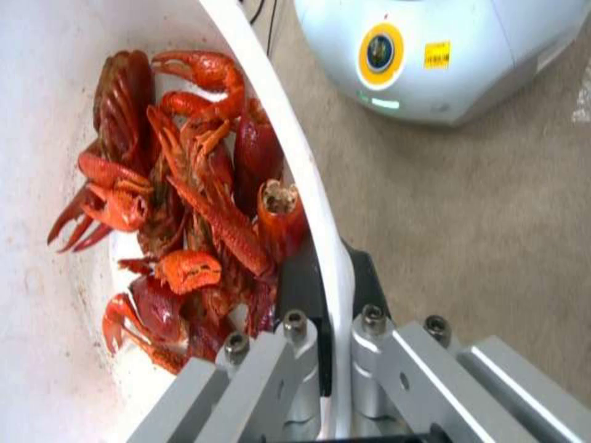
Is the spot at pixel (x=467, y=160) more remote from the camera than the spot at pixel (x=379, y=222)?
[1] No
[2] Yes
[1]

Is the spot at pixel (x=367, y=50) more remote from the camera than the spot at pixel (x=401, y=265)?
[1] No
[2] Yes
[1]

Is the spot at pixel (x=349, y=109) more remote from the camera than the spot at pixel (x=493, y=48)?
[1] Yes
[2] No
[1]

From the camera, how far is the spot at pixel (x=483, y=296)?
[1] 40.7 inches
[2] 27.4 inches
[2]

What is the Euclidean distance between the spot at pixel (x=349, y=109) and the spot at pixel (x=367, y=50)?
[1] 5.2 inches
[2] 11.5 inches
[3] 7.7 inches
[2]

